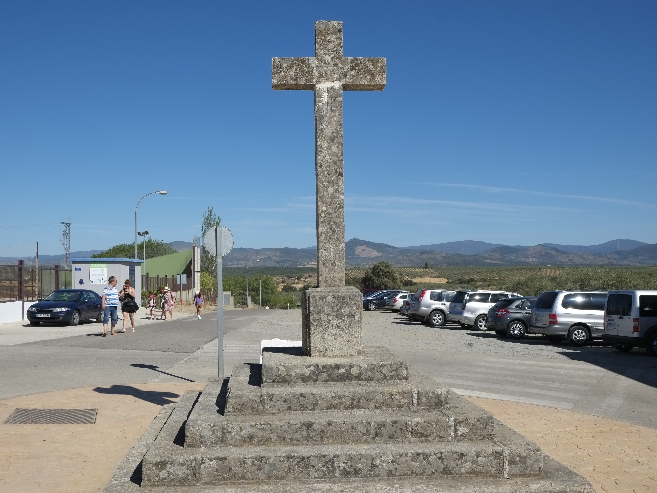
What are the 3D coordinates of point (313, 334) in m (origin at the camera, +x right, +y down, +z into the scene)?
(-0.14, 0.85, 6.10)

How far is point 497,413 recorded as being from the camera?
8.64 metres

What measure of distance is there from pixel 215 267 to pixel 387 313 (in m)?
29.3

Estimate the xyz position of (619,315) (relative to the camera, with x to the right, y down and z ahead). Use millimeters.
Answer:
(7611, 1802, 16745)

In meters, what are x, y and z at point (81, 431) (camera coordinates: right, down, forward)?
(-2.87, 2.15, 7.28)

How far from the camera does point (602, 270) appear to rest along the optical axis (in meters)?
38.6

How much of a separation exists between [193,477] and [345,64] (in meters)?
4.26

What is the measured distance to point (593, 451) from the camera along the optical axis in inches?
267

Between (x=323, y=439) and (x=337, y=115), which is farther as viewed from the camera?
(x=337, y=115)

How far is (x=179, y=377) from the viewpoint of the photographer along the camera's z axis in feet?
37.3

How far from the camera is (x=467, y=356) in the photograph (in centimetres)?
1580

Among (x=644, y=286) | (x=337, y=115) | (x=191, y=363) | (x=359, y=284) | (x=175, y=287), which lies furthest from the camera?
(x=359, y=284)

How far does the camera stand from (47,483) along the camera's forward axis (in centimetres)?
548

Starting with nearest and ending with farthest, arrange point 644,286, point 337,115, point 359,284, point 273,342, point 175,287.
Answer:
point 337,115, point 273,342, point 644,286, point 175,287, point 359,284

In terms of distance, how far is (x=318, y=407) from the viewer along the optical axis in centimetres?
556

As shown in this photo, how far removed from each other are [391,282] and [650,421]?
6424 cm

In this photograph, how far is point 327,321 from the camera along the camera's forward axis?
613 centimetres

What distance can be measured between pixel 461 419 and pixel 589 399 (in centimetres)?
576

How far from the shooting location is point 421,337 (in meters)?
21.5

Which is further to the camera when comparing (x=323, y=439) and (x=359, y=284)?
(x=359, y=284)

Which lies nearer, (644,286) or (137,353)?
(137,353)

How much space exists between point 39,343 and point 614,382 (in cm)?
1428

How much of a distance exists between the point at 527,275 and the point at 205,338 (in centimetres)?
3451
